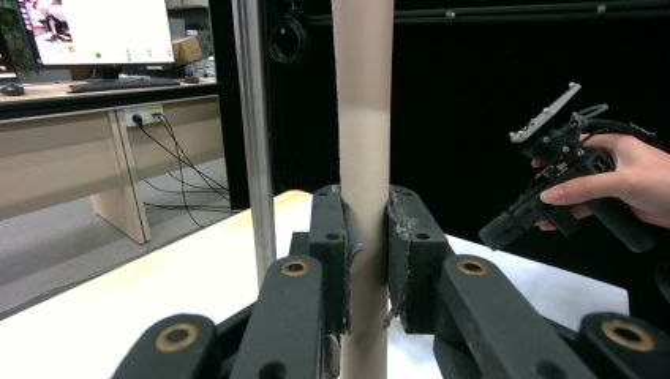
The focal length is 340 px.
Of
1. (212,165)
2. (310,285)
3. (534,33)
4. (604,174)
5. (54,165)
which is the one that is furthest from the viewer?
(212,165)

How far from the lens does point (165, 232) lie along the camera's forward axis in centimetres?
174.6

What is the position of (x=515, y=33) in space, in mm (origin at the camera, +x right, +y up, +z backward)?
(516, 445, -970)

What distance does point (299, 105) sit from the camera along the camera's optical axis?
4.792 feet

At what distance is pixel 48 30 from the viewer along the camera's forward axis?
55.49 inches

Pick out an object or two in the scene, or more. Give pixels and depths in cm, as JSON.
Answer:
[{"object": "steel stand pole", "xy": [252, 142], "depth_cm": 23.1}]

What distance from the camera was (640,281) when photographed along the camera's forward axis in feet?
2.973

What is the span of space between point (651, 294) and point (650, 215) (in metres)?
0.825

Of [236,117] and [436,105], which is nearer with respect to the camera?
[436,105]

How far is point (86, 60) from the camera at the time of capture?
1530mm

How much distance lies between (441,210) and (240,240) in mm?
905

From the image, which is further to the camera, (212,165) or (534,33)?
(212,165)

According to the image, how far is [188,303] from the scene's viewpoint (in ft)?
1.318

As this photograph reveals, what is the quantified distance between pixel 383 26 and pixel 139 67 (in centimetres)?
201.5

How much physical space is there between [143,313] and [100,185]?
4.389 ft

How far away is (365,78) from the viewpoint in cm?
8.5

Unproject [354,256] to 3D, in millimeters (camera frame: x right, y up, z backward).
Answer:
(5, -18, -91)

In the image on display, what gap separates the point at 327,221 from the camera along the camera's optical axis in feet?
0.282
